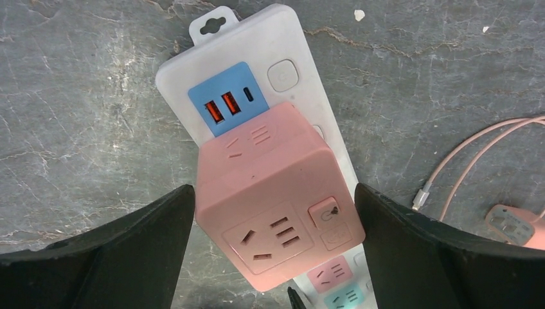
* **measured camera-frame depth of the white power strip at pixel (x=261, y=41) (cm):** 14
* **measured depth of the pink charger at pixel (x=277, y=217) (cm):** 11
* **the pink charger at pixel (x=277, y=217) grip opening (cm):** 6
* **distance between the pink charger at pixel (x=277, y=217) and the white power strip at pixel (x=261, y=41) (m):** 0.09
